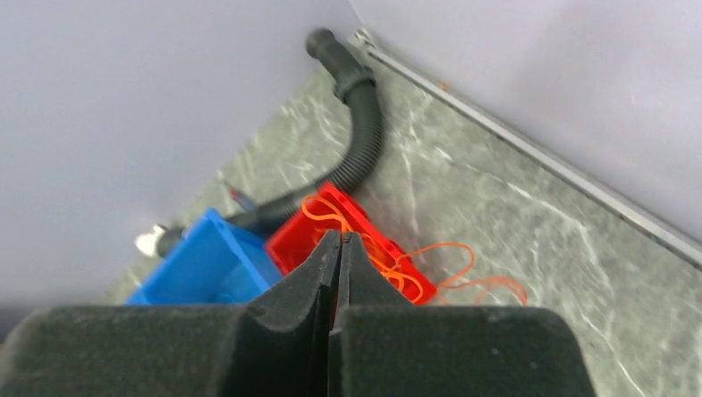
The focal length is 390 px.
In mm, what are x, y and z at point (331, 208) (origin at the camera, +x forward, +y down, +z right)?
(502, 13, -25)

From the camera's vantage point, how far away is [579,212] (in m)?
0.427

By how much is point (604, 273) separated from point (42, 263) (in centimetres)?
78.3

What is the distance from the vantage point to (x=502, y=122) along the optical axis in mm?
543

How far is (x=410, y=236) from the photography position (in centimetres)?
50.1

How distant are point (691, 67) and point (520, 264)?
24.6cm

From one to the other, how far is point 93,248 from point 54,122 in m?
0.236

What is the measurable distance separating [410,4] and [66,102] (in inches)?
18.20

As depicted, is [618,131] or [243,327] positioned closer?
[243,327]

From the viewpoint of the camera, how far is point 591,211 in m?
0.422

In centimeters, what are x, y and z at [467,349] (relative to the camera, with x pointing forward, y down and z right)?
(3.1, 1.2, 0.9)

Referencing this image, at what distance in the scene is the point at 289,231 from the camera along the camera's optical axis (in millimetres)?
493

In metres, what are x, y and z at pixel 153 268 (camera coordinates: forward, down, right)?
(0.678, 0.122, -0.344)

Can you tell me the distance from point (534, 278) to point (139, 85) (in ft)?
1.856

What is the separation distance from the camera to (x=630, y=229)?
1.316 ft

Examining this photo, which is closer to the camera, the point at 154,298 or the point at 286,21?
the point at 154,298

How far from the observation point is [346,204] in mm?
466

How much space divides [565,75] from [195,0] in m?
0.463

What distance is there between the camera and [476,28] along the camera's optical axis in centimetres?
41.3

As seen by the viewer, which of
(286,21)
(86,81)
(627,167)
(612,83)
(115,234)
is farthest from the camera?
(115,234)

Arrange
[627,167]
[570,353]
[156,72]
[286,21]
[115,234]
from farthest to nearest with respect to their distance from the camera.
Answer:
[115,234] → [286,21] → [156,72] → [627,167] → [570,353]

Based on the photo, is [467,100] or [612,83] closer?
[612,83]

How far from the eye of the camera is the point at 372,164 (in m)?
0.544
